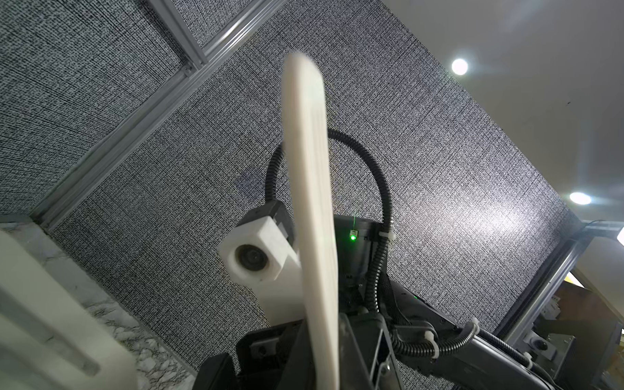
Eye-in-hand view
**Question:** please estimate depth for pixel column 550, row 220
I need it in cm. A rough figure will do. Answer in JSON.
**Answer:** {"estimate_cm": 61}

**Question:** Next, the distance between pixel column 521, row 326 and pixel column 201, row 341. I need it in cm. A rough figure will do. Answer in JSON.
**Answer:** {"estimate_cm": 81}

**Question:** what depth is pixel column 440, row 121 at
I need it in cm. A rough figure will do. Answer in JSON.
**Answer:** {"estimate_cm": 60}

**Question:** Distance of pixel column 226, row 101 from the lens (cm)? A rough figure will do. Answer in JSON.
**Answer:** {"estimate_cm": 58}

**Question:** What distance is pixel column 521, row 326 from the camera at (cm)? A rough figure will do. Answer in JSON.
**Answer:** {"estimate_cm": 57}

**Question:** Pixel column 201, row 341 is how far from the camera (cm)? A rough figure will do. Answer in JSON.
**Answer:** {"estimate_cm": 55}

